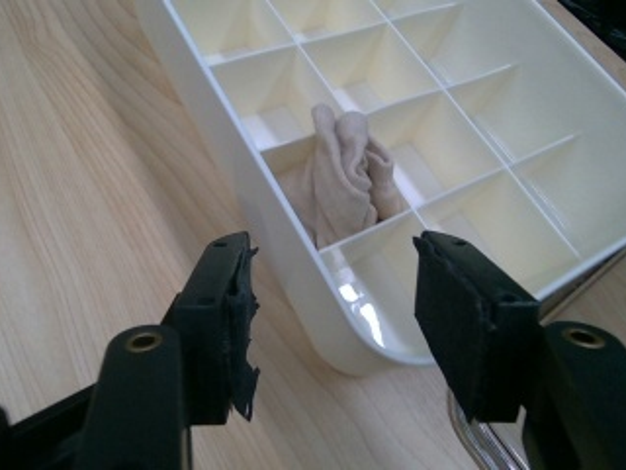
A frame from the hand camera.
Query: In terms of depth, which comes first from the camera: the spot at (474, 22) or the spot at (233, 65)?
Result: spot at (233, 65)
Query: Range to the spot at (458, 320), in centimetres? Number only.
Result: 8.0
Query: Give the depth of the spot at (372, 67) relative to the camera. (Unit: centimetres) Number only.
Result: 28.5
